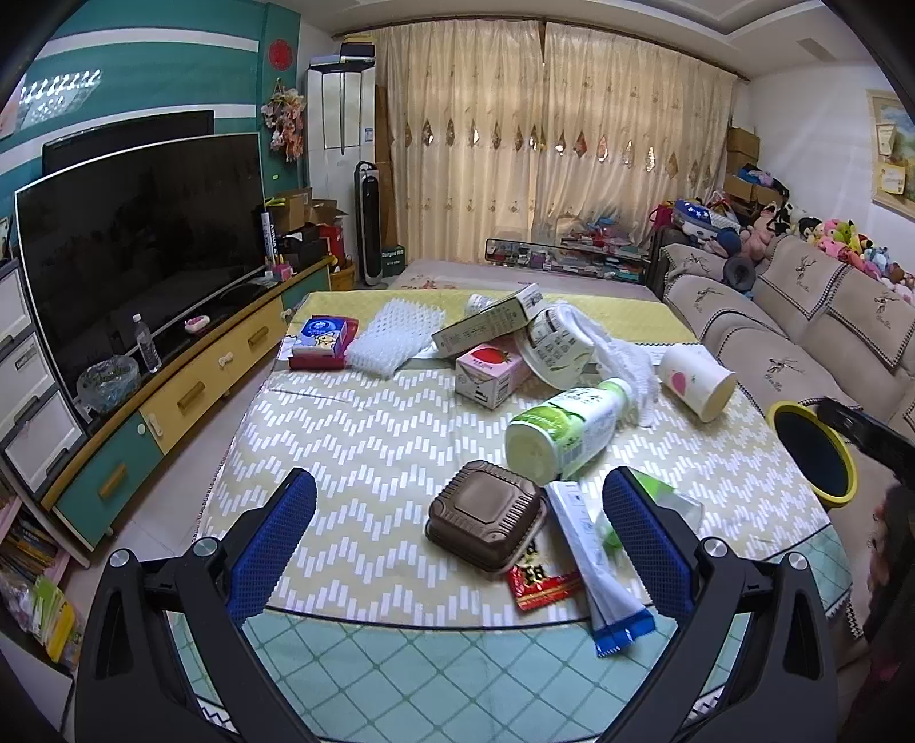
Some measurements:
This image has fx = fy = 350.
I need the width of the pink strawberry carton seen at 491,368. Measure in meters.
Around 0.065 m.
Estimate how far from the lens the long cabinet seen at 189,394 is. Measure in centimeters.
Around 116.9 cm.
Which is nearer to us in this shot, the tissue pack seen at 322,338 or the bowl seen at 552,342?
The bowl.
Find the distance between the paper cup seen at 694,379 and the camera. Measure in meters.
Around 0.330 m.
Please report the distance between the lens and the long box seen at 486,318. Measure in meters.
Around 0.370 m.
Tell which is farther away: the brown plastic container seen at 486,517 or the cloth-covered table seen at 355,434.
The cloth-covered table.
